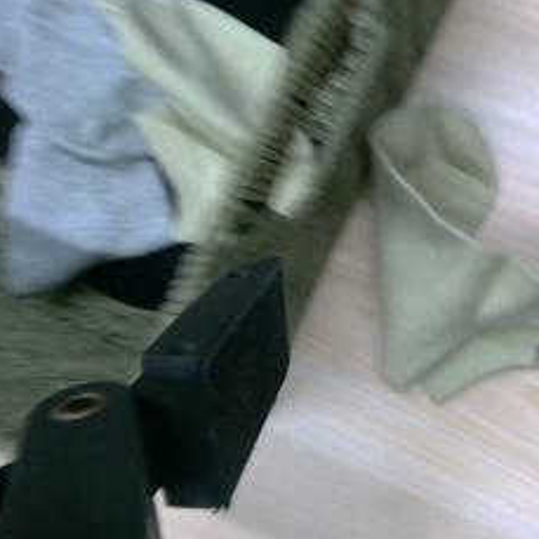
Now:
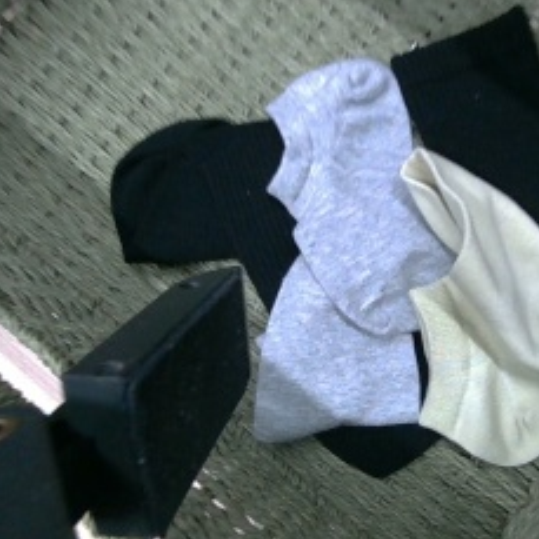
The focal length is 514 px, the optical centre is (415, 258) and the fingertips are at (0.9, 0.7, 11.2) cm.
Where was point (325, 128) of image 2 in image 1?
out of view
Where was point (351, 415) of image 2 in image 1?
[103, 245]
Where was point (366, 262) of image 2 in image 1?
[76, 96]
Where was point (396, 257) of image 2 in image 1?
[110, 86]
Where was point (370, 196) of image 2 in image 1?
[76, 39]
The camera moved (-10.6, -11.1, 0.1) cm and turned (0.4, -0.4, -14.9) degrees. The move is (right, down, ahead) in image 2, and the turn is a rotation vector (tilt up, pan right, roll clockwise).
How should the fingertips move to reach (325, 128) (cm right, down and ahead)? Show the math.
Same point in image 1: out of view, so can't triangulate
Depth by eye ~ 24.4 cm
Right of the camera = (x - centre x) * depth / focal length = (325 - 415) * 24.4 / 514 = -4.3 cm
Down from the camera = (y - centre y) * depth / focal length = (128 - 258) * 24.4 / 514 = -6.2 cm
Offset = (right, down, depth) - fingertips = (-4.3, -6.2, 24.4) - (0.9, 0.7, 11.2) = (-5.2, -6.9, 13.2) cm
Is that point where the fingertips would close? no
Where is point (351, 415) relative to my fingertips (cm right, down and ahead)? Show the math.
Same point in image 1: (103, 245)
Lens distortion: small
Without the rotation = (103, 245) rotated by (-0.4, 0.4, 14.9) degrees = (121, 170)
Shift in y = 170 - 415 = -245 px
Pixels from centre = 170 - 258 = -88 px
Depth = (focal length * move down - pixels from centre * move ahead) / shift = (514 * (-11.1) - (-88) * 0.1) / (-245) = (-5705.4 - (-8.8)) / (-245) = -5696.6 / (-245) = 23.3 cm
Right of the camera = (x - centre x) * depth / focal length = (351 - 415) * 23.3 / 514 = -2.9 cm
Down from the camera = (y - centre y) * depth / focal length = (415 - 258) * 23.3 / 514 = 7.1 cm
Offset = (right, down, depth) - fingertips = (-2.9, 7.1, 23.3) - (0.9, 0.7, 11.2) = (-3.8, 6.4, 12.1) cm
Is that point where the fingertips would close? no
